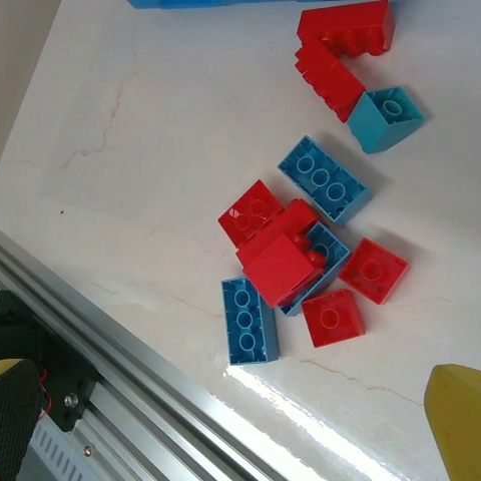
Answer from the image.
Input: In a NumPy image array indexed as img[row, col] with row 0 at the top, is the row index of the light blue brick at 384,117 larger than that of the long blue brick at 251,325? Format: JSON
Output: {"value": "no"}
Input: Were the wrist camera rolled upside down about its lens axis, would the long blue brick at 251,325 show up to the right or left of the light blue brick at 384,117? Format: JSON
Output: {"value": "right"}
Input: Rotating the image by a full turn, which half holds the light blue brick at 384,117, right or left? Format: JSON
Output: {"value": "right"}
